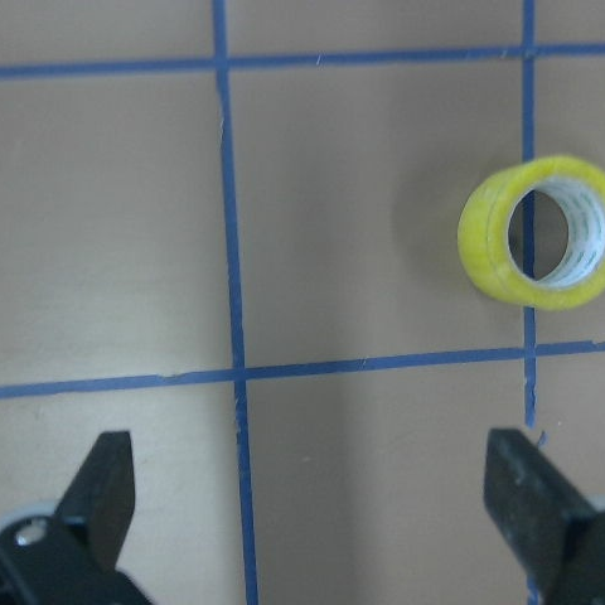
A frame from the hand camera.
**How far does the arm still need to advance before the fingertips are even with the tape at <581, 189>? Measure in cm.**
Approximately 29.9 centimetres.

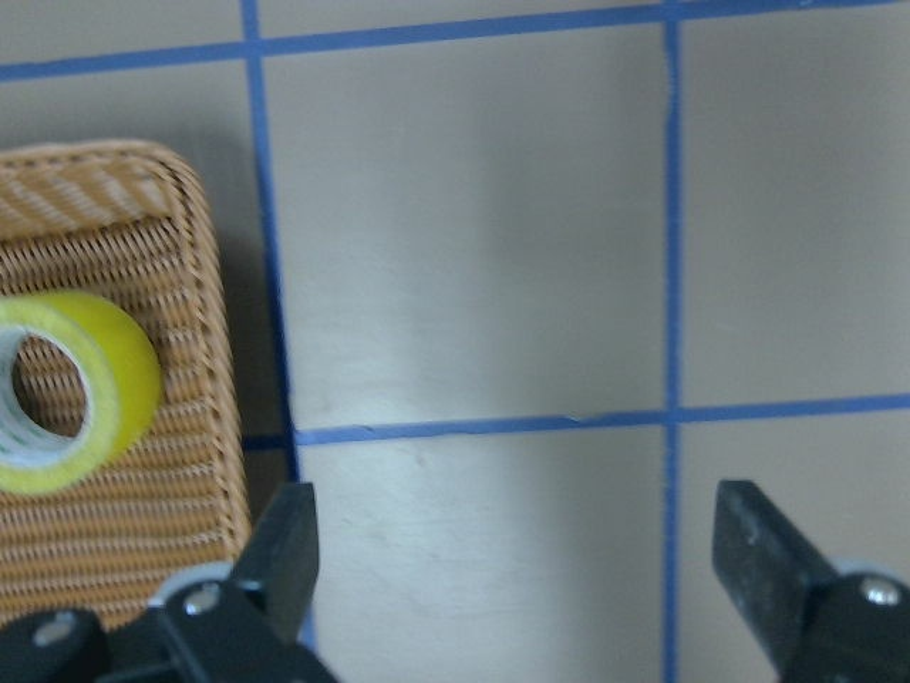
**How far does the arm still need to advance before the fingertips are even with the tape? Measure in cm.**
Approximately 20.1 centimetres.

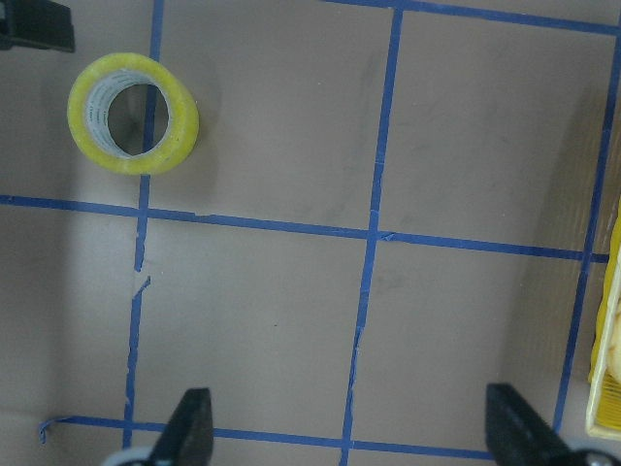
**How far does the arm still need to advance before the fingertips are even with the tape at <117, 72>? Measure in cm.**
Approximately 28.0 centimetres.

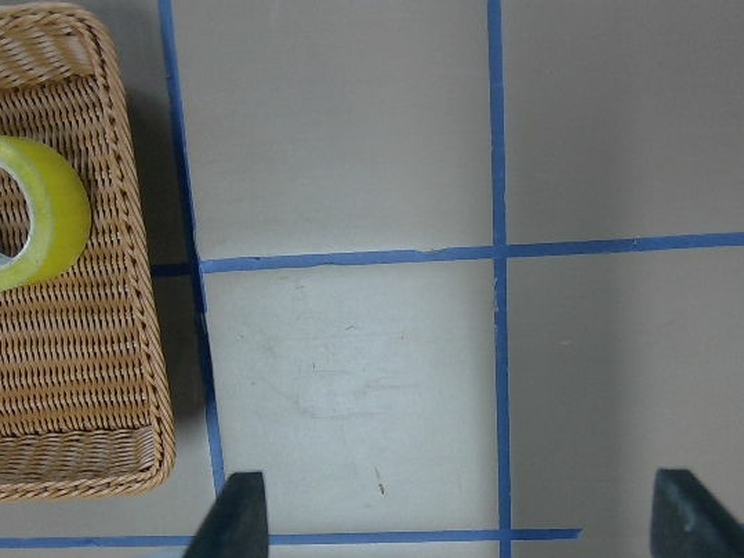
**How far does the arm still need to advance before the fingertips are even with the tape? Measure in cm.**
Approximately 31.0 centimetres.

